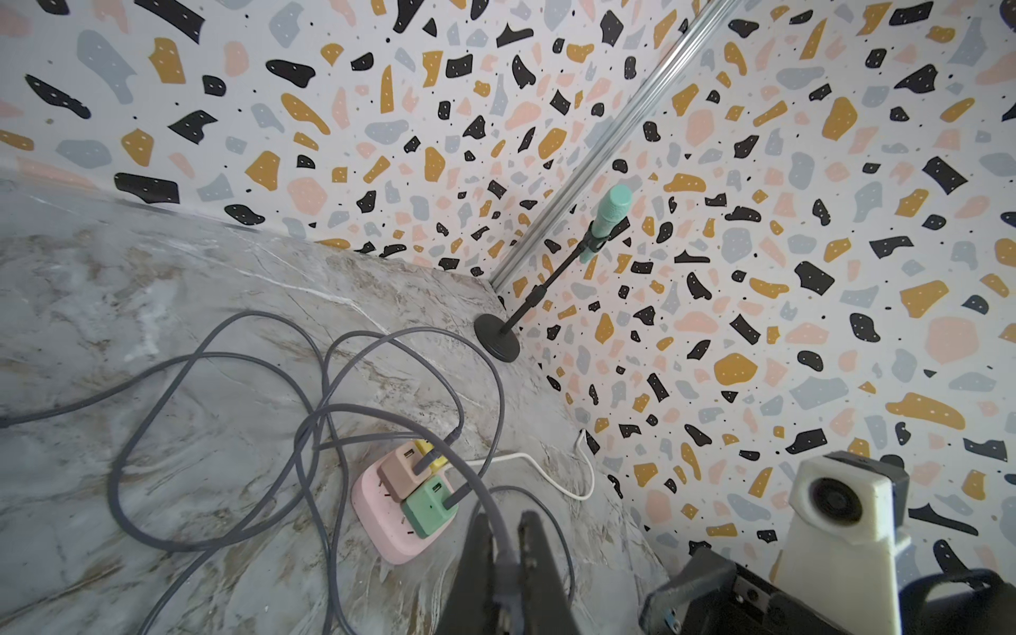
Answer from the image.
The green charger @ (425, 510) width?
roughly 4.9 cm

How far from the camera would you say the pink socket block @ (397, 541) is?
roughly 34.5 cm

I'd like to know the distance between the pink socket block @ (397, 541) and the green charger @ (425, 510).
roughly 3.8 cm

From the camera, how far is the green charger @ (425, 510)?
roughly 34.6 cm

